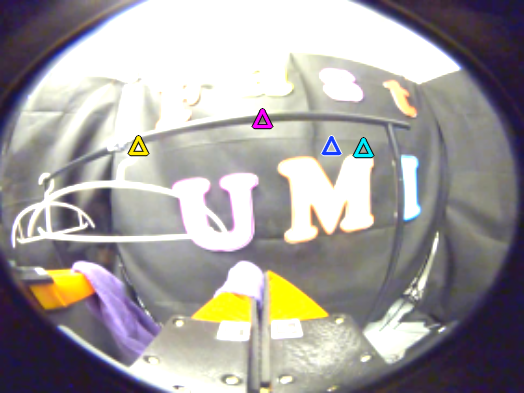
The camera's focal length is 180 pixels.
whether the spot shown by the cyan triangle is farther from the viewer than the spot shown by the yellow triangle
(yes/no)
Yes
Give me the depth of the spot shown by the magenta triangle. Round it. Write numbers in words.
Twenty-three centimetres
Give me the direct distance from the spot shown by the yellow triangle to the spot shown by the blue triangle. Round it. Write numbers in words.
Fifty-five centimetres
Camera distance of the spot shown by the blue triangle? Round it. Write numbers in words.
Fifty-four centimetres
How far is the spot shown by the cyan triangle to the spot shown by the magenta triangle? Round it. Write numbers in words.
Forty-nine centimetres
